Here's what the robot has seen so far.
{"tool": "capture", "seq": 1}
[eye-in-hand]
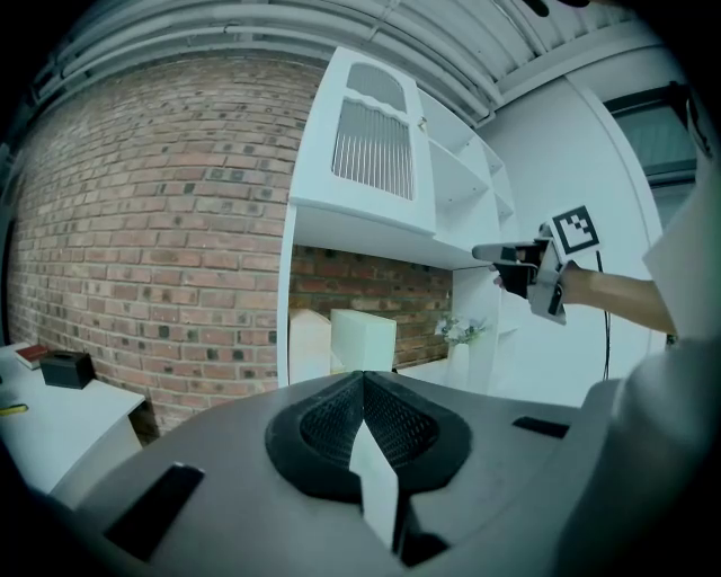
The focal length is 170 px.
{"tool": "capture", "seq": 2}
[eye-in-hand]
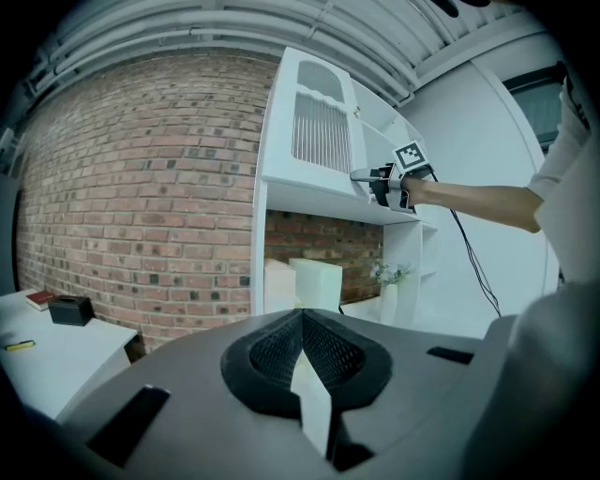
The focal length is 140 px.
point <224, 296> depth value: 50.7 cm
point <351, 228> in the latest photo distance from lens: 75.5 cm
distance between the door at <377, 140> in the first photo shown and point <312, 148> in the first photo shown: 15.7 cm
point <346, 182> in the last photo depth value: 34.2 cm
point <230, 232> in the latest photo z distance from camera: 52.3 cm
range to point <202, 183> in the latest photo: 47.9 cm
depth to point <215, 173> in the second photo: 49.8 cm
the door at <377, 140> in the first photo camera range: 30.0 cm
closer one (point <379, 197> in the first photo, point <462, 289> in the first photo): point <379, 197> in the first photo
